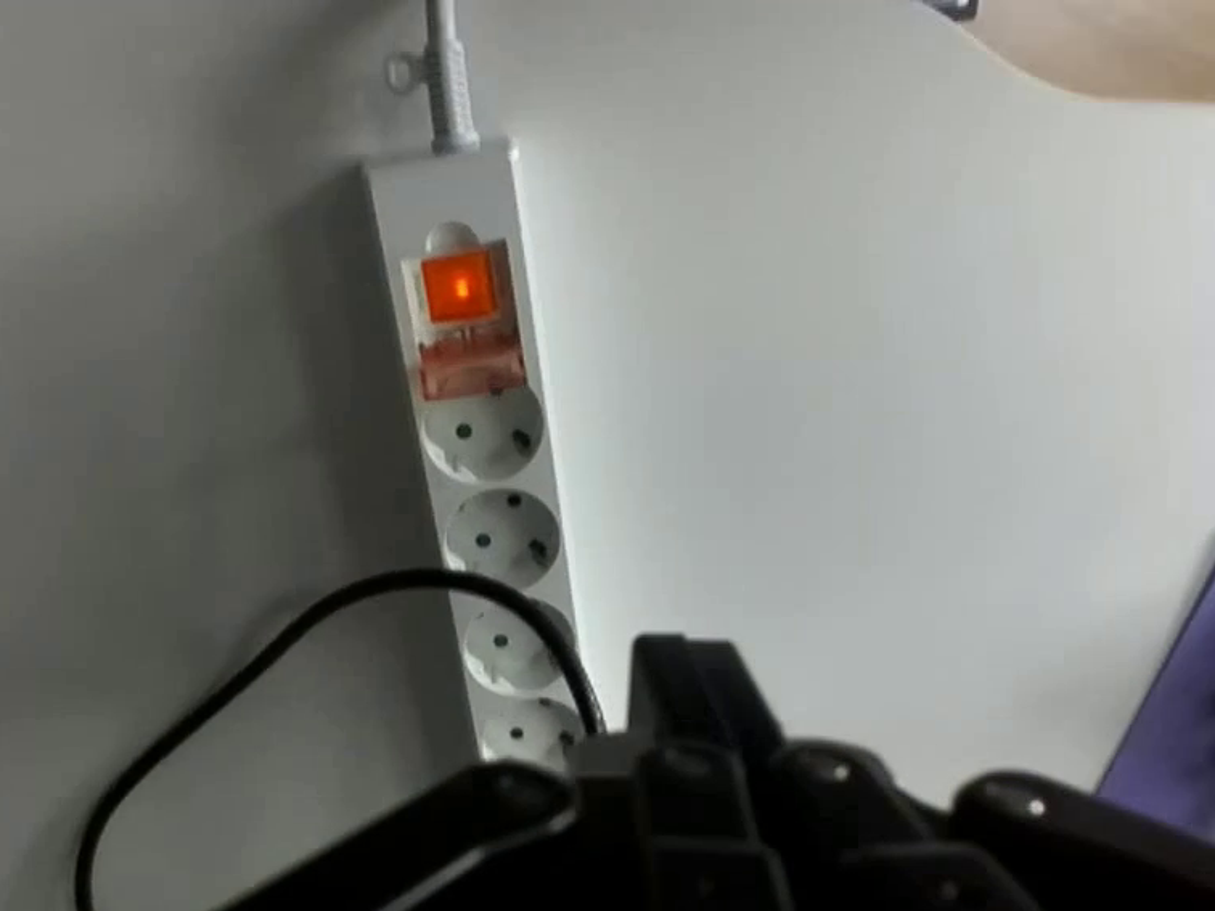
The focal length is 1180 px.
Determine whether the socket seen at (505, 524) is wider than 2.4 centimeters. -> Yes.
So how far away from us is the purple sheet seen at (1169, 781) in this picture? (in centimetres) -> Depth: 51.4 centimeters.
